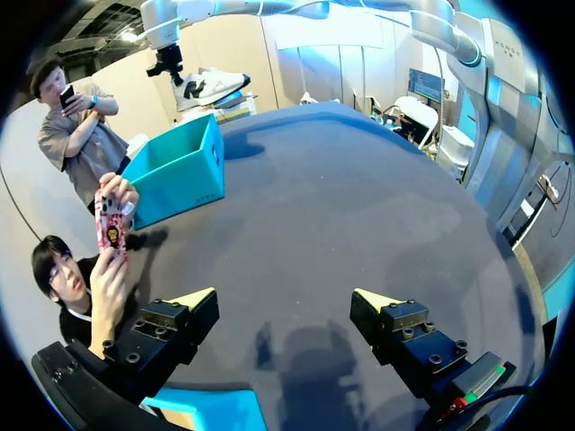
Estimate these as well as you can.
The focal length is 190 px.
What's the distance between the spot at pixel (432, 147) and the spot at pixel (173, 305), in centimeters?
289.2
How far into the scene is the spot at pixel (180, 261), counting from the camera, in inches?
13.4
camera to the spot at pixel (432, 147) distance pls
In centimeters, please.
186.1
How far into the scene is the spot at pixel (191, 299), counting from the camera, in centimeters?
8.6
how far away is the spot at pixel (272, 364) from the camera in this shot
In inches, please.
8.1
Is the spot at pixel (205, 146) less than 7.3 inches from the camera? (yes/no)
no
